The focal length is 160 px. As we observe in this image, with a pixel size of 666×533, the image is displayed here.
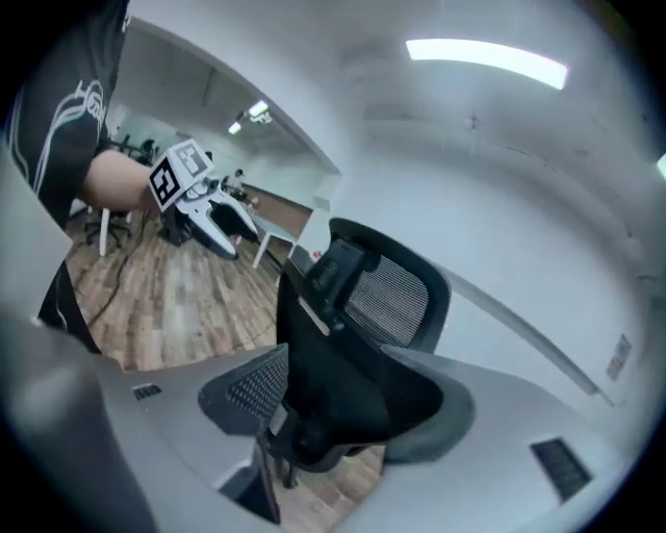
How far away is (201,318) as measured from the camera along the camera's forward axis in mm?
1073

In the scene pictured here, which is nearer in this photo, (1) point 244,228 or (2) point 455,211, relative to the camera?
(1) point 244,228

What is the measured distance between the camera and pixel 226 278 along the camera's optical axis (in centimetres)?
179.3

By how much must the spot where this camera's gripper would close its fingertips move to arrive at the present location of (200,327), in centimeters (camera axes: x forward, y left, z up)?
(88.4, 105.4, -43.3)

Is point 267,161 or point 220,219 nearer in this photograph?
point 220,219

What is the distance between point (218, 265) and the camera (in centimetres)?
191.7

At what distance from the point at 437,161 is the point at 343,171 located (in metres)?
1.40

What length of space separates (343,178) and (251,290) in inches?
86.68

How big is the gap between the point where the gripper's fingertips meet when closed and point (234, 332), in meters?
1.45

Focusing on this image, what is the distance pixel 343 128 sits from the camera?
1860 mm

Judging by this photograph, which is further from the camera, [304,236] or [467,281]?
[304,236]

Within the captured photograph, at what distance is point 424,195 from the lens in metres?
1.70

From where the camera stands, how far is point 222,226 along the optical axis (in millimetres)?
265

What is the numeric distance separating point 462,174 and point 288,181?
341.9cm

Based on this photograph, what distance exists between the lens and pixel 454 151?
150.2cm

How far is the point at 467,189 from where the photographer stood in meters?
1.41

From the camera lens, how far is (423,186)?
1.72 meters

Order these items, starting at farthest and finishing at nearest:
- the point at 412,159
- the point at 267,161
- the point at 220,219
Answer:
the point at 267,161
the point at 412,159
the point at 220,219

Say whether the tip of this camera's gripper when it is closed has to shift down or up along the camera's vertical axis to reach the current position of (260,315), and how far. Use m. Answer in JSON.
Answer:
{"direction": "down", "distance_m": 0.478}

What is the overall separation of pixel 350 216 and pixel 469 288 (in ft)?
5.92

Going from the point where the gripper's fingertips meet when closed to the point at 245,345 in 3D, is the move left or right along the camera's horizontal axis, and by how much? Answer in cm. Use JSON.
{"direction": "left", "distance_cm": 72.0}

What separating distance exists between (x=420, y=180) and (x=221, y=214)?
2.25m

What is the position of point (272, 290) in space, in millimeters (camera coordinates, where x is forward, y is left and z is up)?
(2175, 879, -350)

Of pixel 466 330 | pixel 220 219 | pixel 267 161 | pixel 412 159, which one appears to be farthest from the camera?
pixel 267 161

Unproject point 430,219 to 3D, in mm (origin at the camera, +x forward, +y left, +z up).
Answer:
(1637, -1149, 563)

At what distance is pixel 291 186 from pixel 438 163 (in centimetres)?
292.4

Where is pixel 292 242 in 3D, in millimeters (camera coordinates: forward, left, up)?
(2838, 740, 460)
